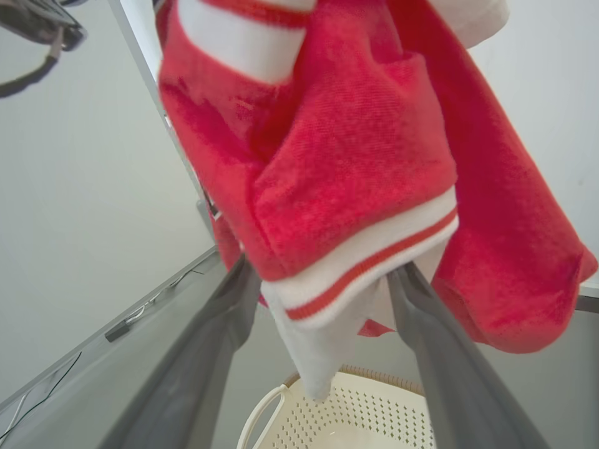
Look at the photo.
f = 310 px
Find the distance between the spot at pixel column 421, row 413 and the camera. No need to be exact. Around 15 inches.
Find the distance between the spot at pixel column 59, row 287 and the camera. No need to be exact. Around 30 inches.
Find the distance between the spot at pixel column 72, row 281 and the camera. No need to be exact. Around 30 inches.
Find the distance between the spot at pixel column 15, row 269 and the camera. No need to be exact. Around 27 inches.
